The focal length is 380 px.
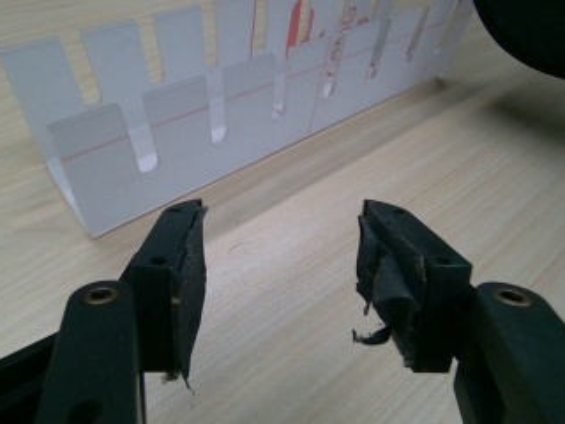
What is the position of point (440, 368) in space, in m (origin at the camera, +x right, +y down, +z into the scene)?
(0.033, 0.033, 0.083)

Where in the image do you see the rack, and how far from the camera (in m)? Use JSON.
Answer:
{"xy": [210, 113], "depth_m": 0.181}

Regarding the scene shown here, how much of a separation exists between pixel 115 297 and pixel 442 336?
2.55 inches

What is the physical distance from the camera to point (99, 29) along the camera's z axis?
0.175 m

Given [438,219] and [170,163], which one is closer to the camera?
[170,163]

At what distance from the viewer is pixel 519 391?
0.181ft

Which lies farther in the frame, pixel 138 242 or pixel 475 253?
pixel 475 253

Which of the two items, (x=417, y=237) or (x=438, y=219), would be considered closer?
(x=417, y=237)

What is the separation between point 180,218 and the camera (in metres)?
0.093

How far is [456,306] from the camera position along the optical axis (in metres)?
0.078

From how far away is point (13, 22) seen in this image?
30.1cm

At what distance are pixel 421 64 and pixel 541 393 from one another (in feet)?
0.871

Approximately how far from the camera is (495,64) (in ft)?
1.151

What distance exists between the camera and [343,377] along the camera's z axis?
0.155 meters

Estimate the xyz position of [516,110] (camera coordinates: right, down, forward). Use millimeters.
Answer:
(176, -77, 304)

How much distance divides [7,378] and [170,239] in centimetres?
3.8

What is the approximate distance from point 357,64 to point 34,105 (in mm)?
175

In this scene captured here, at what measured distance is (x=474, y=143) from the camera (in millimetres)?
269
